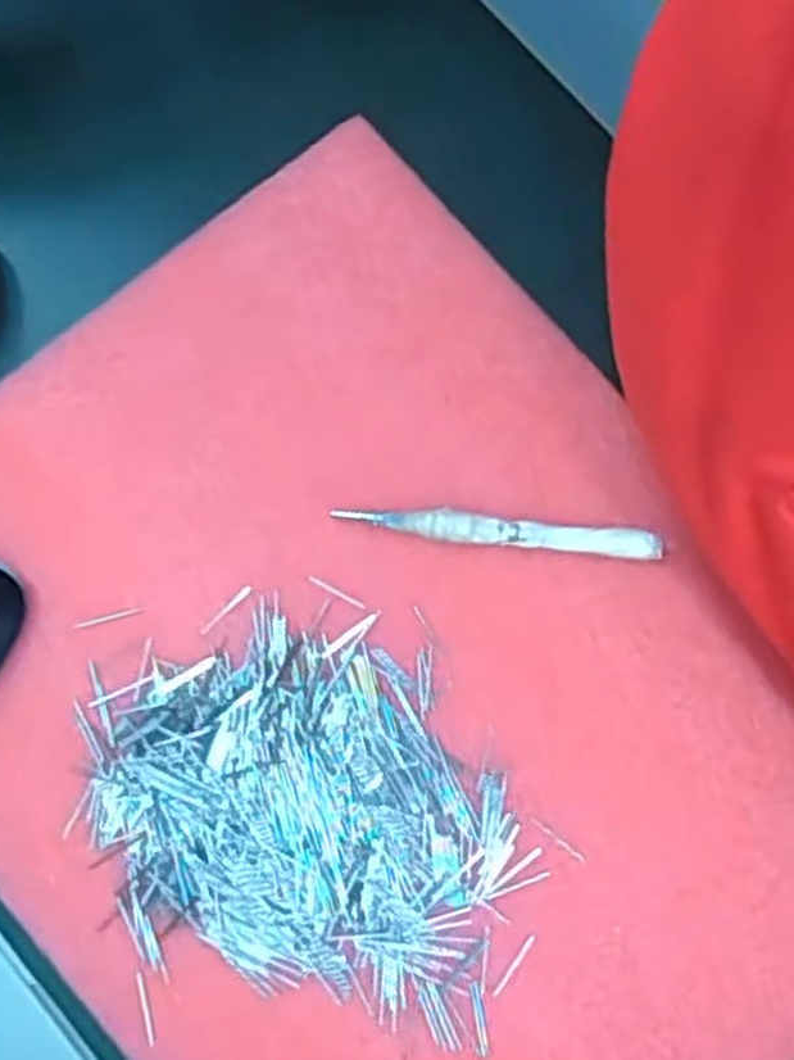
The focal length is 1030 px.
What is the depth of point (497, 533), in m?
0.346
